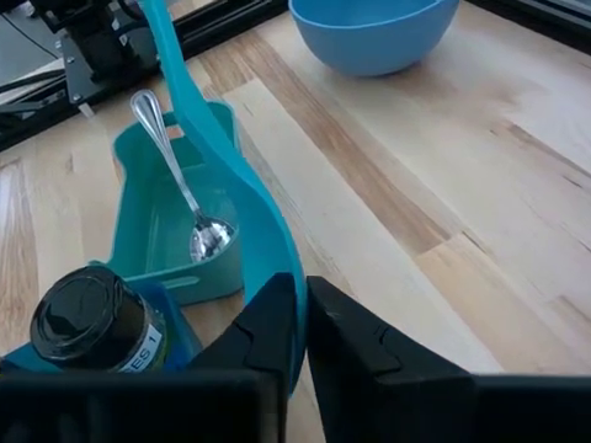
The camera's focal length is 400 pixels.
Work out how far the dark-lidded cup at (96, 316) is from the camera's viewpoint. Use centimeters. I'd estimate 16.0 cm.
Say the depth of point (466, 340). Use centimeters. The camera is 23.1 cm from point (466, 340).
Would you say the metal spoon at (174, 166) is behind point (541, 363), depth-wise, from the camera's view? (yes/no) Yes
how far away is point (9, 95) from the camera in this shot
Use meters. 0.520 m, roughly.
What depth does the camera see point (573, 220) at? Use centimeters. Maybe 26.2 cm.
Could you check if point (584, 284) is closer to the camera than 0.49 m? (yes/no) Yes
